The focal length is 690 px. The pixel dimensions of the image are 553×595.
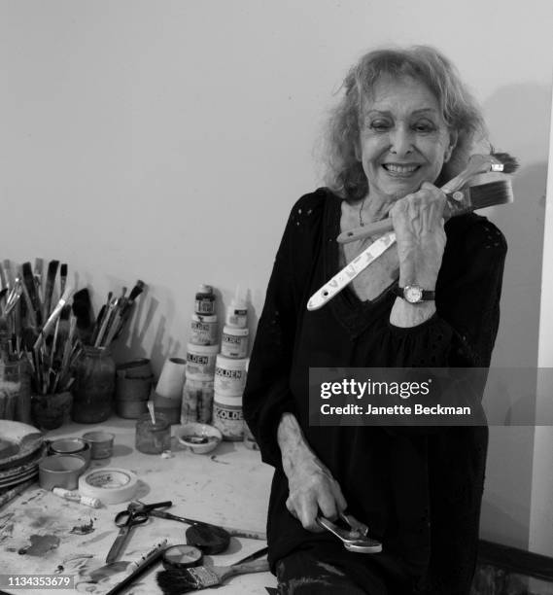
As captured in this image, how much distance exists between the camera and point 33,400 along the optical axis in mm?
1349

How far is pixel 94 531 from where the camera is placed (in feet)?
3.33

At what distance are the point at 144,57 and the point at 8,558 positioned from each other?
0.99 metres

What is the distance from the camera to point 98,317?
1.46m

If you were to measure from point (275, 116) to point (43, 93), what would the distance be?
23.4 inches

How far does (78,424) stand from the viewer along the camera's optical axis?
141cm

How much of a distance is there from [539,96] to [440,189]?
0.29 m

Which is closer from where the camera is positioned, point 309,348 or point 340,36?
point 309,348

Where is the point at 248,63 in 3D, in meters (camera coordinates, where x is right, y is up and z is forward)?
(-0.05, 0.45, 1.33)

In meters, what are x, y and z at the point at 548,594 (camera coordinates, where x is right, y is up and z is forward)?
(0.41, -0.44, 1.03)

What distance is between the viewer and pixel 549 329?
0.96m

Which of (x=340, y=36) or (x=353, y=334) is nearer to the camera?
(x=353, y=334)

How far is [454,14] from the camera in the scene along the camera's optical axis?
1132 mm

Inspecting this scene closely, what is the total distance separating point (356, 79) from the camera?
3.28 feet

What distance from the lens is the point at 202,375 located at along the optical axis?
140 centimetres

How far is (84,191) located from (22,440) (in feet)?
1.99

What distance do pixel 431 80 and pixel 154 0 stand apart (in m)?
0.72

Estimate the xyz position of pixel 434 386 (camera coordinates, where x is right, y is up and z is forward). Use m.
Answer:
(0.20, -0.11, 0.88)

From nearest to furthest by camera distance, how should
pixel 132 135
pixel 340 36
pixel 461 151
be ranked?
pixel 461 151 → pixel 340 36 → pixel 132 135

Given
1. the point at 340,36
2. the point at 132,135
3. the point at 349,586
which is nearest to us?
the point at 349,586

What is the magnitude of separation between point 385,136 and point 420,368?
33 centimetres

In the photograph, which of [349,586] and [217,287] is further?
[217,287]

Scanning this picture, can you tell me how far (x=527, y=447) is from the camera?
3.77ft
